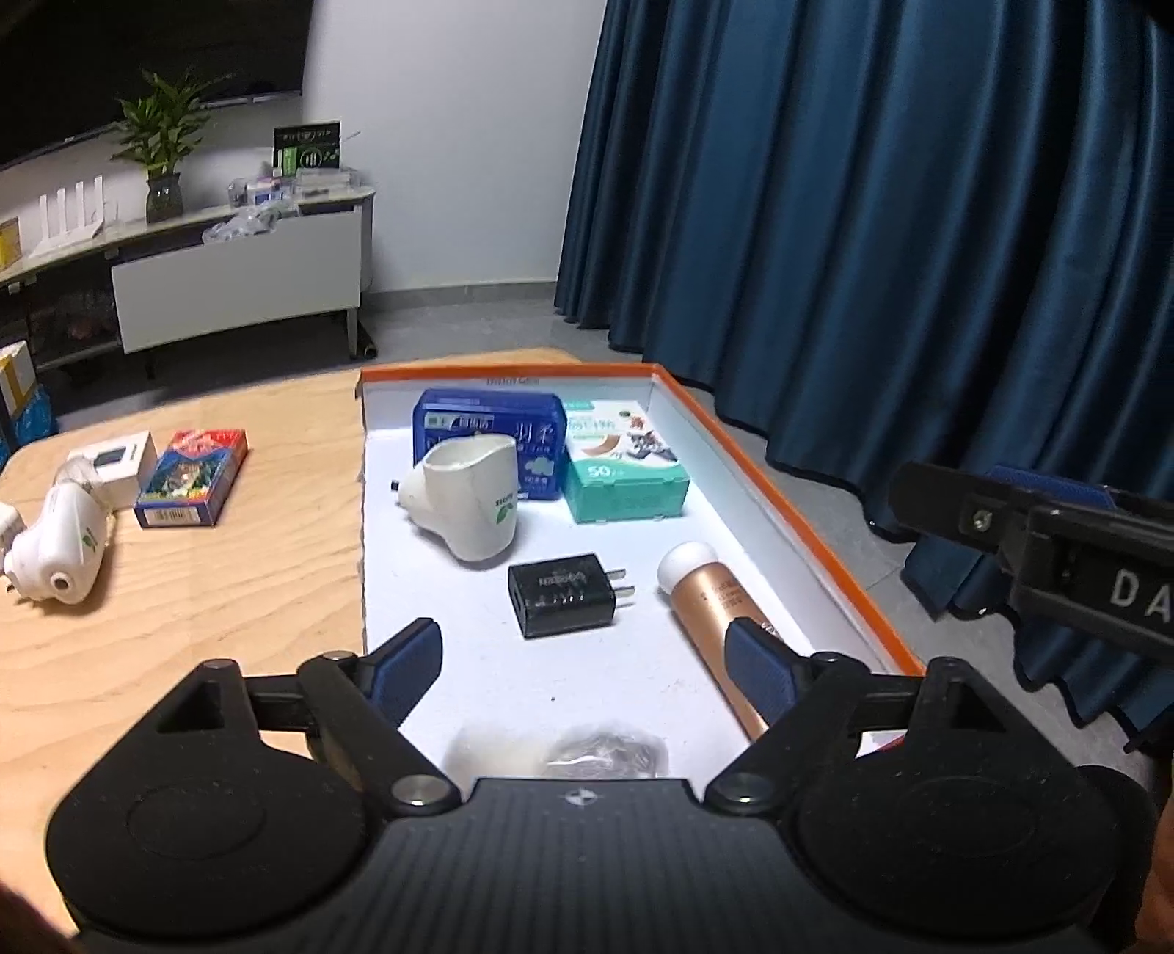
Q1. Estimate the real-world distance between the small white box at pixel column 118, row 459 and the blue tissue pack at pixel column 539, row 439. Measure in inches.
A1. 11.0 in.

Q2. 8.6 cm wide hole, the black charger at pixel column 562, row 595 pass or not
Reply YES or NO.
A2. YES.

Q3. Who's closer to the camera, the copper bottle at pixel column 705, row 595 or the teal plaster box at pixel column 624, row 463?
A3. The copper bottle.

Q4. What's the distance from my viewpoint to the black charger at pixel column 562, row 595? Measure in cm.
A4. 24.4 cm.

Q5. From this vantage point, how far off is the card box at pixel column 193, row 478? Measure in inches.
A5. 10.5 in.

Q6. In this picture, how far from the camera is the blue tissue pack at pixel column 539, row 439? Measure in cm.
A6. 30.1 cm.

